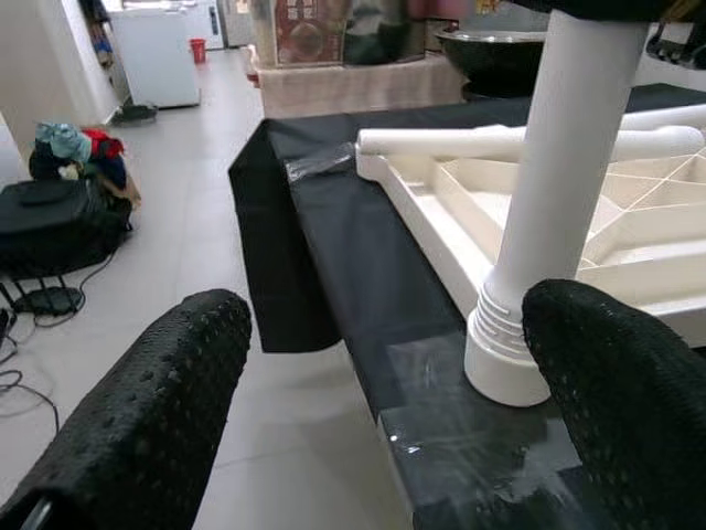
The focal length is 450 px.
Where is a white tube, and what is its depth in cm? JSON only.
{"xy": [591, 57], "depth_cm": 15.6}
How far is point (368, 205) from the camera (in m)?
0.438
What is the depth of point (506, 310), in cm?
21.4
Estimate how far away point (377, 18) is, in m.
1.089
